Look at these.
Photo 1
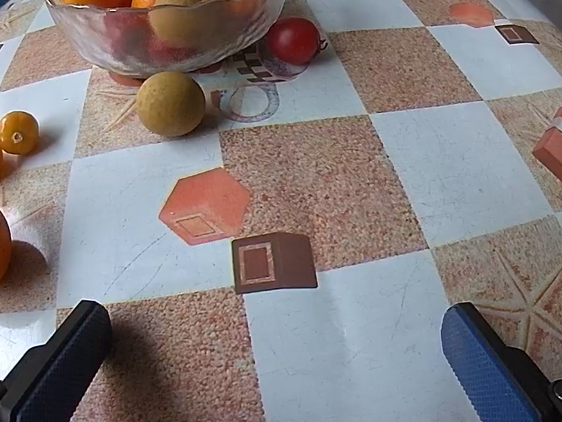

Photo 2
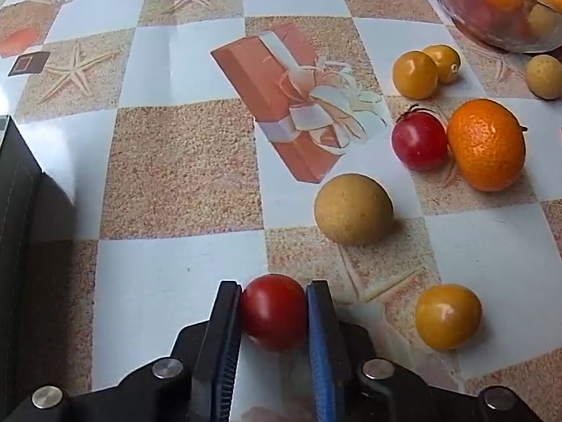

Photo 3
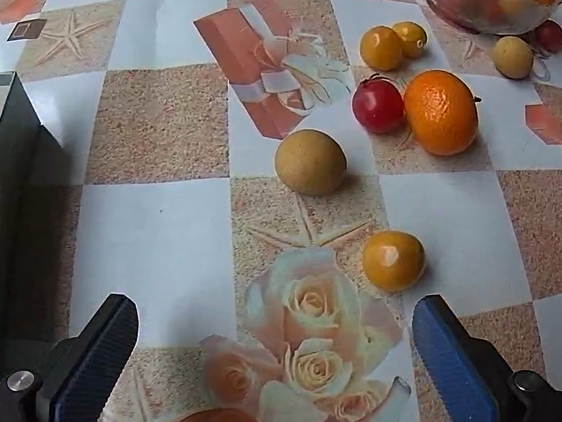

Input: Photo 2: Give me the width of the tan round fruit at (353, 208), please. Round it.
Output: ~3 centimetres
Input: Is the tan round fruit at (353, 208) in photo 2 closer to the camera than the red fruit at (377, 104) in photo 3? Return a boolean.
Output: true
